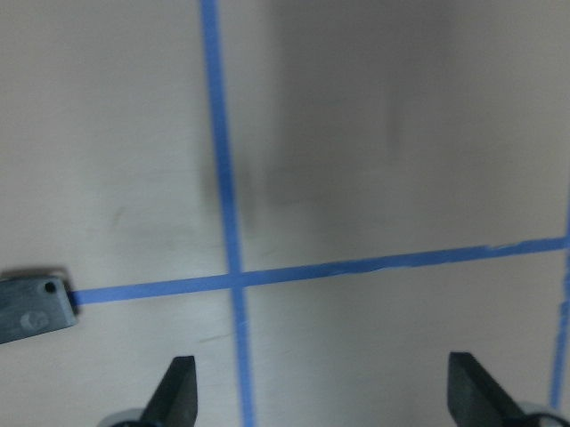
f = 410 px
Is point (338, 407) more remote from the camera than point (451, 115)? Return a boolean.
True
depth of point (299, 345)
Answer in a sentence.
As far as I can tell, point (299, 345) is 11.7 inches from the camera.
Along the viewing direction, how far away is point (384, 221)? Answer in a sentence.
Relative to the camera, point (384, 221) sits at a depth of 11.0 inches.
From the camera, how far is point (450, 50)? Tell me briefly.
The depth of point (450, 50) is 10.1 inches.
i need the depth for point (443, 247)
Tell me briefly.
Point (443, 247) has a depth from the camera of 11.4 inches.
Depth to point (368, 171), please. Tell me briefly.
The photo places point (368, 171) at a depth of 10.7 inches.
